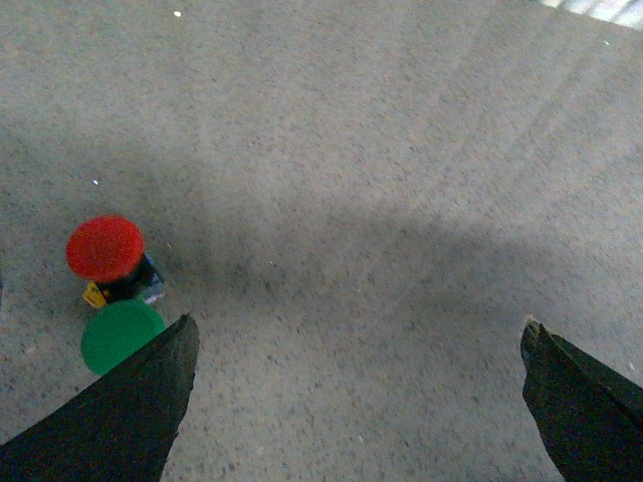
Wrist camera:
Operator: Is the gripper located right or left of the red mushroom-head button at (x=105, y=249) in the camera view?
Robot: right
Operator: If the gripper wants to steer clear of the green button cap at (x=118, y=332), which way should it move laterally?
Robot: right
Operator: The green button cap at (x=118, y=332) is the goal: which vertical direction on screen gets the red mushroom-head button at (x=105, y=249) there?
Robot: down
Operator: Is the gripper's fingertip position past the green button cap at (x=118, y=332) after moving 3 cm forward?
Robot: Nope
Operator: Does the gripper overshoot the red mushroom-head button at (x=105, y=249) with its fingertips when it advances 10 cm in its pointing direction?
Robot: Yep
